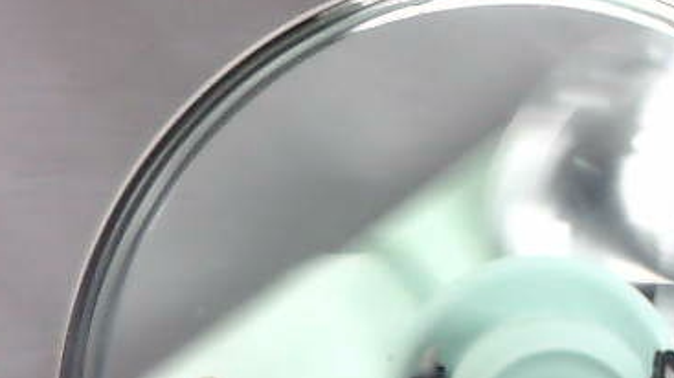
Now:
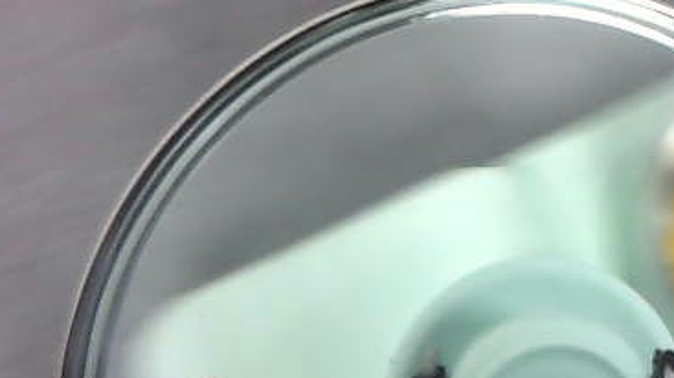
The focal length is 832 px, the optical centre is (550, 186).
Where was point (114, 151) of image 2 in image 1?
out of view
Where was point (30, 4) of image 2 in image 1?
out of view
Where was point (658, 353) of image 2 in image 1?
on the gripper
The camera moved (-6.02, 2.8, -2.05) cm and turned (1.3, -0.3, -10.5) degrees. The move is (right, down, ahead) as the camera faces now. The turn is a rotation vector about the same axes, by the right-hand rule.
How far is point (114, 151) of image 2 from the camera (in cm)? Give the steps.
Match in image 1: out of view, so can't triangulate
Depth ≈ 41.3 cm
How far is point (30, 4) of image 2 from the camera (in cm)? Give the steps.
Match in image 1: out of view, so can't triangulate
Depth ≈ 42.5 cm
